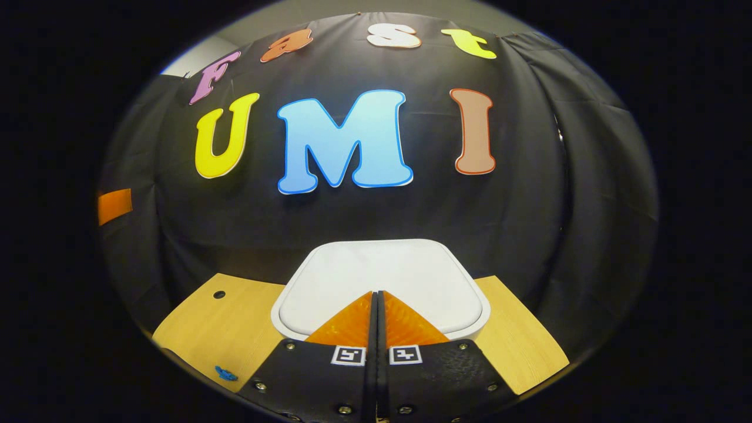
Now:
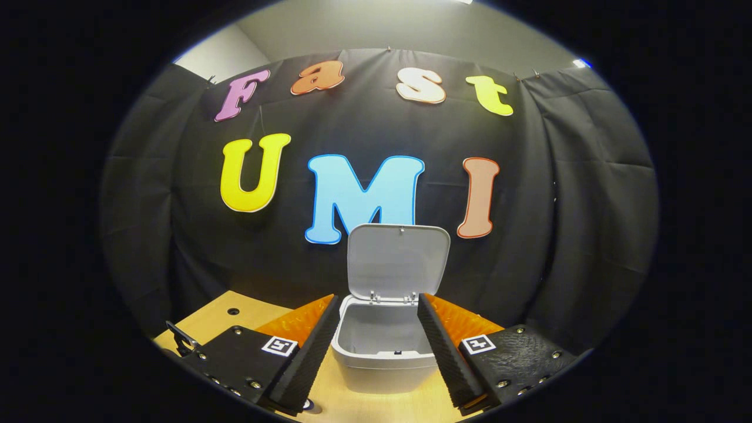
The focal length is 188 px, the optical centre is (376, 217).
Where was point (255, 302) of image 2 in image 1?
[242, 282]
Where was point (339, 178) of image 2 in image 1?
[311, 119]
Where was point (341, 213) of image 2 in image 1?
[315, 154]
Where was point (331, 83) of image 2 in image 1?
[300, 45]
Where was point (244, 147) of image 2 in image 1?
[216, 116]
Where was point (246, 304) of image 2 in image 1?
[232, 284]
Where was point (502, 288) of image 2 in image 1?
[518, 241]
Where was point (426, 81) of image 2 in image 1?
[399, 32]
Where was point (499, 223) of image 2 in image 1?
[503, 161]
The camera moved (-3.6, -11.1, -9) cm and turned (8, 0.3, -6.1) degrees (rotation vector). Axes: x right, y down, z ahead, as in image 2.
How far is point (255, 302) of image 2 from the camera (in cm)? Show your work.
Match in image 1: (242, 282)
Lens distortion: too large to triangulate
Estimated depth ≈ 57.2 cm
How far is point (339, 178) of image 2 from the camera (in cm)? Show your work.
Match in image 1: (311, 119)
Lens distortion: too large to triangulate
Estimated depth ≈ 52.3 cm
